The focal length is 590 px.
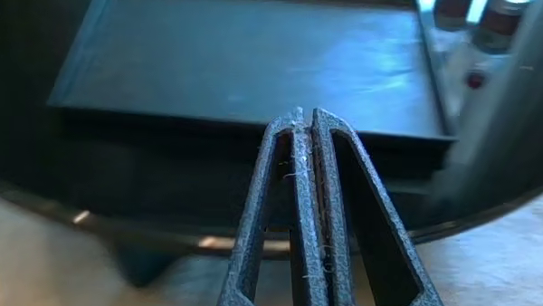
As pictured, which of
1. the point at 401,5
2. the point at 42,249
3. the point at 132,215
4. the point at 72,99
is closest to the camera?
the point at 132,215

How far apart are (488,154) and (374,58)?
152 mm

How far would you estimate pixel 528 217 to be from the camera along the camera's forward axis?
3.484ft

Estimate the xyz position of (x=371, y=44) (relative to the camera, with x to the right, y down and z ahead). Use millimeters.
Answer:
(104, -112, 627)

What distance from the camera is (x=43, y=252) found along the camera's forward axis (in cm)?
93.7

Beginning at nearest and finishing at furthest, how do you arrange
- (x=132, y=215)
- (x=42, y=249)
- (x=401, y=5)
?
(x=132, y=215)
(x=401, y=5)
(x=42, y=249)

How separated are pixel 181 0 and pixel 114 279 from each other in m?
0.468

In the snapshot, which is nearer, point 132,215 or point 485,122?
point 132,215

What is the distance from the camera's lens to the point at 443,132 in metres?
0.539

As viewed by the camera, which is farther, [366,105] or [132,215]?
[366,105]

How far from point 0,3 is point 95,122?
228mm

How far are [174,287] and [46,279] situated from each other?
0.649 feet

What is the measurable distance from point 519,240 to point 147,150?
76.3 centimetres

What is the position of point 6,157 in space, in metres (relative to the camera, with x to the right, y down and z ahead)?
(-0.220, 0.005, 0.484)

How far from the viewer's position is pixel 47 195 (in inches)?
18.15

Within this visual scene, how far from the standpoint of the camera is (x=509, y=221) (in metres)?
1.056

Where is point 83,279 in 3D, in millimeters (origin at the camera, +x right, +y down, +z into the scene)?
(-293, 198, 908)

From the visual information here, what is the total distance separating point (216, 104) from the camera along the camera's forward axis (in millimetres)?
547

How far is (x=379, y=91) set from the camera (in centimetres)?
57.4

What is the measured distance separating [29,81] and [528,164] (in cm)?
46.2

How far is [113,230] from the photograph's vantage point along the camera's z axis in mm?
449

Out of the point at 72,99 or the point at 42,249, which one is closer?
the point at 72,99

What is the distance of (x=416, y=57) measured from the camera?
24.26 inches
